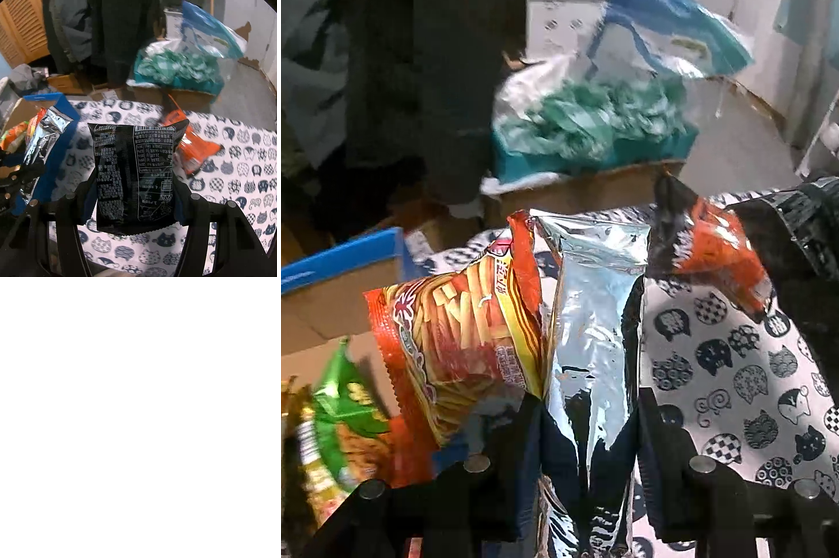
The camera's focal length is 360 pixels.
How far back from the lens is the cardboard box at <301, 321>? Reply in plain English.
Maybe 25.6 cm.
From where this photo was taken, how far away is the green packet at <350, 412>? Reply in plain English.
Close to 20.9 cm.
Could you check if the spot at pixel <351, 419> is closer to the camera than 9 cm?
no
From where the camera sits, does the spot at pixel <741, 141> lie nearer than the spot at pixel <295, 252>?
no
